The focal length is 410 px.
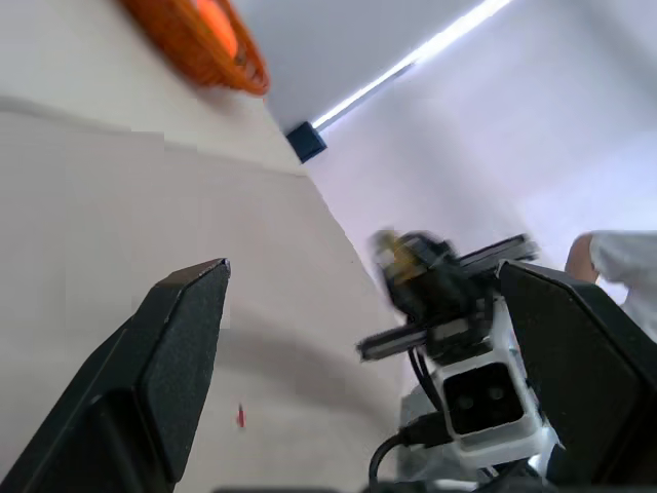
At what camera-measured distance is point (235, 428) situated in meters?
0.240

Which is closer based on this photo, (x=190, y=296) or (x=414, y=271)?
(x=190, y=296)

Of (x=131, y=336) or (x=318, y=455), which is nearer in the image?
(x=131, y=336)

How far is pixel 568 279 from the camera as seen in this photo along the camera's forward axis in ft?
0.267

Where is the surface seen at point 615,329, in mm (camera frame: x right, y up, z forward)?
(47, -14, 66)

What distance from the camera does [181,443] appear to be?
0.072 metres

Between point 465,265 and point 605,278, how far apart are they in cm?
87.1

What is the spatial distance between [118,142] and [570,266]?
0.972 m

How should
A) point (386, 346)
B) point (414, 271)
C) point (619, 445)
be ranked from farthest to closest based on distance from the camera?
point (386, 346), point (414, 271), point (619, 445)

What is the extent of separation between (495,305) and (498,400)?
5.1 cm

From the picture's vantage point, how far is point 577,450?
0.237 feet

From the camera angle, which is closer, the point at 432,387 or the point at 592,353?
the point at 592,353

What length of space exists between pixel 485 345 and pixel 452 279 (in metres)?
0.050

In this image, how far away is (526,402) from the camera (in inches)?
8.03

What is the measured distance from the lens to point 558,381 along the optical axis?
3.08 inches

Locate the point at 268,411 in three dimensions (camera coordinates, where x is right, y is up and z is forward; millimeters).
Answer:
(-42, -112, 276)

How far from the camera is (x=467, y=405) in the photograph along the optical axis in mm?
215

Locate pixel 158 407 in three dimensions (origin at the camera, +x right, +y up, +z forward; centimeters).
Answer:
(-2.7, -2.5, 6.3)

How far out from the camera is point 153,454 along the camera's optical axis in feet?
0.214

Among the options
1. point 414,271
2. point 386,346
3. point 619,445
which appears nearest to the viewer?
point 619,445

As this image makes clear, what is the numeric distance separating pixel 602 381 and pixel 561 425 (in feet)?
0.054

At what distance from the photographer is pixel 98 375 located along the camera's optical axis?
6.0 centimetres

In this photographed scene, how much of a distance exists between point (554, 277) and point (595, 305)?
0.041ft
